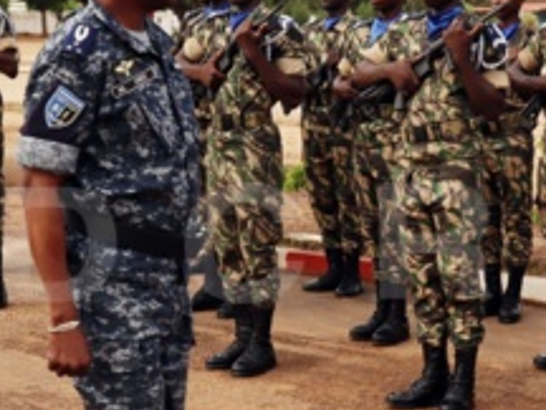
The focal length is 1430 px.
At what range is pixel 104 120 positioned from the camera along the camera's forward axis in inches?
140

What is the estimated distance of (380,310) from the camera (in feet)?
25.3

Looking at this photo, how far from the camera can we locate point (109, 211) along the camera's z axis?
3.58 m

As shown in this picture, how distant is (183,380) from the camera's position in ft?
12.4

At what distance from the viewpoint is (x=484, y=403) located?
6.37 metres

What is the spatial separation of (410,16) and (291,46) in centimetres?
74

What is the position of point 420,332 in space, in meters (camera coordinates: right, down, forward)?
(0.65, 0.56, 6.32)

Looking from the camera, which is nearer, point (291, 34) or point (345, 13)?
point (291, 34)

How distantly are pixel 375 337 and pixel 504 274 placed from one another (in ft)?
5.47

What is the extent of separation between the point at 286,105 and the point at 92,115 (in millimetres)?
3702

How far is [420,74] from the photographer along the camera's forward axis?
6264mm

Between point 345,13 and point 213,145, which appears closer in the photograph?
point 213,145

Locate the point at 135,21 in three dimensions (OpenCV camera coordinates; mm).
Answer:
(-348, -463, 3626)

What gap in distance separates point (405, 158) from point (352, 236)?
8.37 feet

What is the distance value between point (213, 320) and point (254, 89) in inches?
63.8

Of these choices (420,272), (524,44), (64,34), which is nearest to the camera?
(64,34)

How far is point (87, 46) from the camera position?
11.5ft

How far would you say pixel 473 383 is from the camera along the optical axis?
6.26m

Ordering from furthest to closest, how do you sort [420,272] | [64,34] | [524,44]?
1. [524,44]
2. [420,272]
3. [64,34]

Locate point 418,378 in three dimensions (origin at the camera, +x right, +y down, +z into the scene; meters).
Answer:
(0.68, 0.81, 6.68)

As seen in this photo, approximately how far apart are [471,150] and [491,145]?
5.91 ft

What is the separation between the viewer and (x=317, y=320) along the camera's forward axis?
8.14 metres

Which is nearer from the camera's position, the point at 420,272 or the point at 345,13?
the point at 420,272
